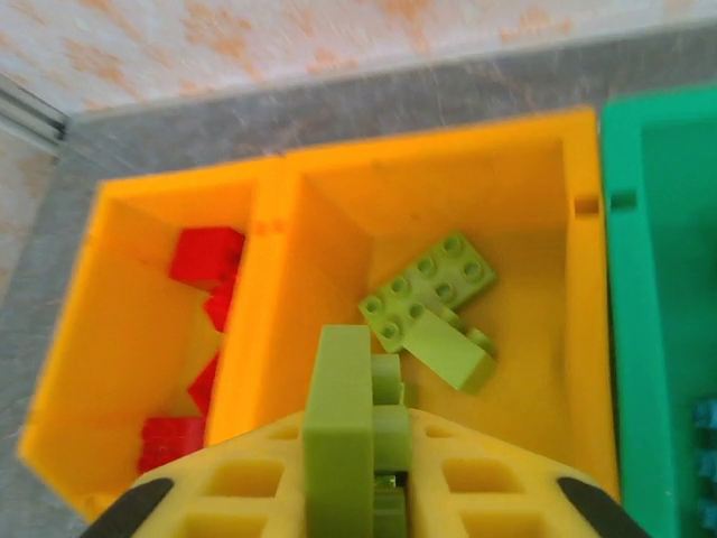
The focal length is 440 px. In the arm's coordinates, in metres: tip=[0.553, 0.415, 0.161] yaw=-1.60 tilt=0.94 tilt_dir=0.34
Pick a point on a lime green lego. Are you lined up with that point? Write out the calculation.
Lime green lego: at (338, 416)
Going straight down, the gripper lands at: (482, 439)
Gap right in the picture ≈ 0.013 m (measured in the arm's xy plane; from this camera angle, the point appears left of the landing spot)
Gap up in the picture ≈ 0.000 m
Picture right, in the arm's axes = (cos(yaw), sin(yaw)) = (cos(-1.60), sin(-1.60)) = (-0.029, -1.000)
Picture up, in the arm's axes = (-sin(yaw), cos(yaw)) = (1.000, -0.029)
Move = gap right × picture right + gap up × picture up = 0.013 × (-0.029, -1.000) + 0.000 × (1.000, -0.029) = (0.000, -0.013) m
Goal = tip + move = (0.553, 0.415) + (0.000, -0.013) = (0.553, 0.402) m
Distance to move = √(0.000² + (-0.013)²) = 0.013 m
Lined up (within 0.02 m)? 0.013 < 0.02, so yes
